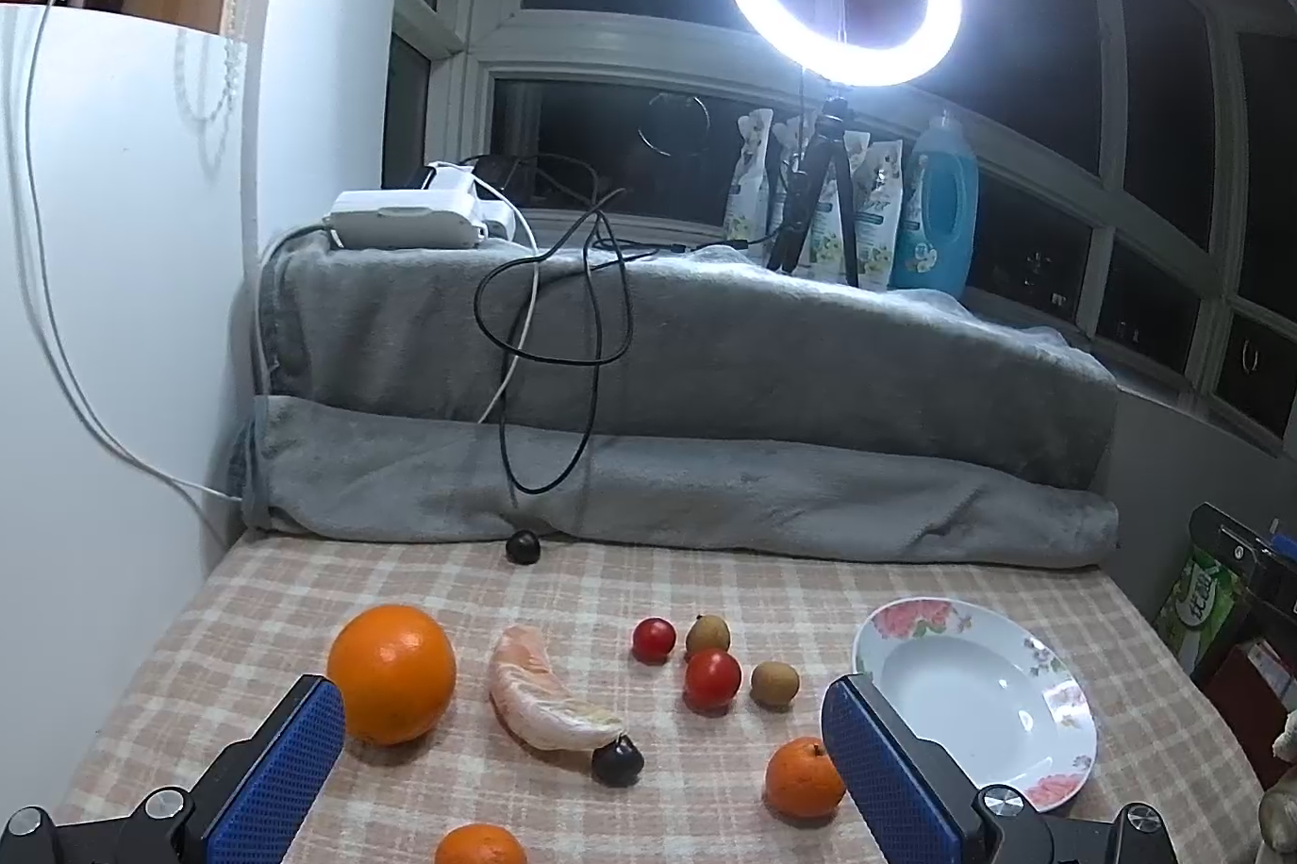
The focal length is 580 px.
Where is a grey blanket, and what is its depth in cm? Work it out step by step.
Location: (771, 411)
Edges: (673, 545), (685, 258)
Apparent size = √((685 − 673)² + (545 − 258)²) = 287 px
Actual size ≈ 21.6 cm
Distance = focal length × actual size / apparent size = 580 × 21.6 / 287 = 43.7 cm
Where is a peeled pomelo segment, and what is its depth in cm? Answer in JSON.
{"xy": [535, 705], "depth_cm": 26.6}
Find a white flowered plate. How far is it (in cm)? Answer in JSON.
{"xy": [970, 679], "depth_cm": 31.0}
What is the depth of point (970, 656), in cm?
31.9
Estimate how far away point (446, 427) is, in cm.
43.3
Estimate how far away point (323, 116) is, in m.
0.426
